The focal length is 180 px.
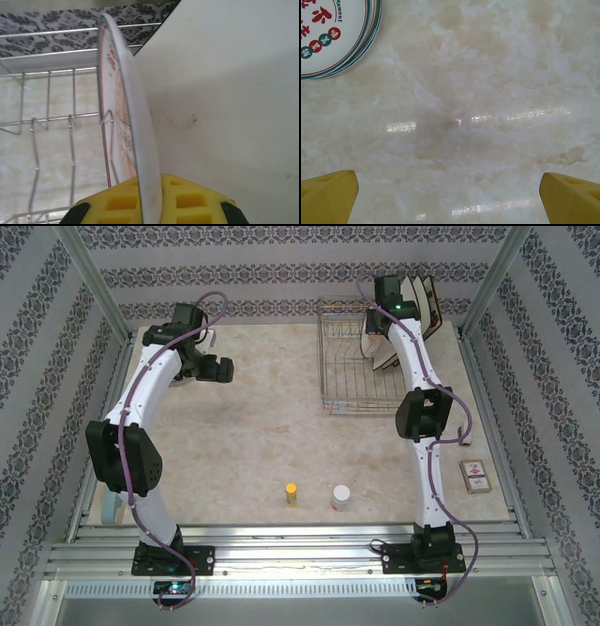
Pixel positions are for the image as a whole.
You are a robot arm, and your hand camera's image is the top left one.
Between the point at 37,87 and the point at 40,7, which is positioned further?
the point at 37,87

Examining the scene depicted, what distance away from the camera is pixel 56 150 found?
0.23 m

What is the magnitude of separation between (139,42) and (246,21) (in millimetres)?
155

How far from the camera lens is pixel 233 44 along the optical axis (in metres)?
0.10

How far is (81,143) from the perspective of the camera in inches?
9.13

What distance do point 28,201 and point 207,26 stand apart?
256mm

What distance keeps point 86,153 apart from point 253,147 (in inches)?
7.59

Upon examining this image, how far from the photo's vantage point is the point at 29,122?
0.771 ft

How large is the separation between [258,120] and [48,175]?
230 mm

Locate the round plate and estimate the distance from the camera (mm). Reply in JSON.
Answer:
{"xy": [143, 153], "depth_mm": 58}

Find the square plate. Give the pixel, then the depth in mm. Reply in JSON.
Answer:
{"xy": [139, 121], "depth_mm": 61}

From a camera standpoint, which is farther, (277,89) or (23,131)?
(23,131)

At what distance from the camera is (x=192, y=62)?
0.13m

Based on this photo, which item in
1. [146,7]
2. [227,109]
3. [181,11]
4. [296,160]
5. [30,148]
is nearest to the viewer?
[296,160]

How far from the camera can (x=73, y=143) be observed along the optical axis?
9.10 inches

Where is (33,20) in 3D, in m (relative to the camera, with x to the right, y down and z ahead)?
(-0.111, -0.090, 0.174)

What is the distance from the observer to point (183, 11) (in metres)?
0.13

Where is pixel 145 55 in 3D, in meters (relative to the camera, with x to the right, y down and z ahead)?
(-0.004, -0.057, 0.181)

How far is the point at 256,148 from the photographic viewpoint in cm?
9.1
